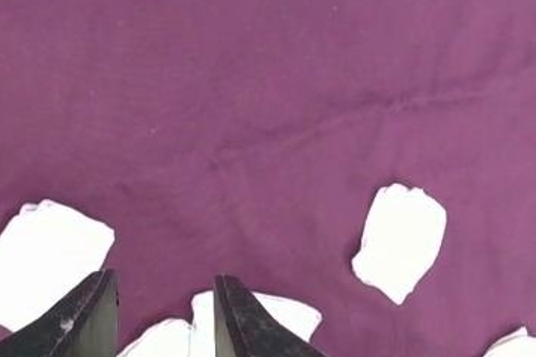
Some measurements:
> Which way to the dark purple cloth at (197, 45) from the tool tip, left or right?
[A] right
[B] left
[A]
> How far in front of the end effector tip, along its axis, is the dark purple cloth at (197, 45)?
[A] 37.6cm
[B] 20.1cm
[B]
